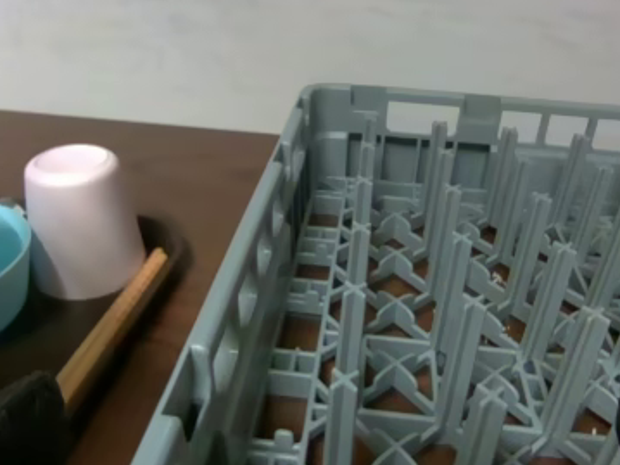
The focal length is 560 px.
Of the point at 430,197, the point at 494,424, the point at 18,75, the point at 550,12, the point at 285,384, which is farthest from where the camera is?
the point at 18,75

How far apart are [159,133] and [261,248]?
0.361m

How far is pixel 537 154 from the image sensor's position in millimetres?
452

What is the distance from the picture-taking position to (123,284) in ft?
1.234

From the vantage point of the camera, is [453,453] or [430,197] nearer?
[453,453]

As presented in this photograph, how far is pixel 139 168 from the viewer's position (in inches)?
21.16

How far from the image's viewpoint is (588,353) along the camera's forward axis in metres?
0.242

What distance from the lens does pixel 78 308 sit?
14.28 inches

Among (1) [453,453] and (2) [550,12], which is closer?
(1) [453,453]

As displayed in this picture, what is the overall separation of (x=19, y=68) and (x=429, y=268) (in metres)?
0.514

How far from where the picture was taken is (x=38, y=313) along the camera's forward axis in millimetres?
357

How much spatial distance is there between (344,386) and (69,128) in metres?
0.525

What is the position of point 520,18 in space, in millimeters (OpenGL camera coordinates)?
(201, 204, -517)

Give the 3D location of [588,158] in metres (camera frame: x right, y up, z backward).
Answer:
(0.230, 0.061, -0.452)

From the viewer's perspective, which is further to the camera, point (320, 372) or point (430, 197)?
point (430, 197)

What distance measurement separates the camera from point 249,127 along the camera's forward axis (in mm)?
621

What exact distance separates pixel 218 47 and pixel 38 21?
196mm

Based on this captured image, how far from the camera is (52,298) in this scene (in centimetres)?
36.9

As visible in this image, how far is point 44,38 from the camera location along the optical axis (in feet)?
1.983

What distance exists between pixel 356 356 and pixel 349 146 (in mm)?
276

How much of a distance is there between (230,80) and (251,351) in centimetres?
40.1

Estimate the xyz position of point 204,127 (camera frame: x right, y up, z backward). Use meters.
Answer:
(-0.117, 0.119, -0.630)

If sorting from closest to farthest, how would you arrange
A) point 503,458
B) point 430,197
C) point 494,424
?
point 494,424 < point 503,458 < point 430,197
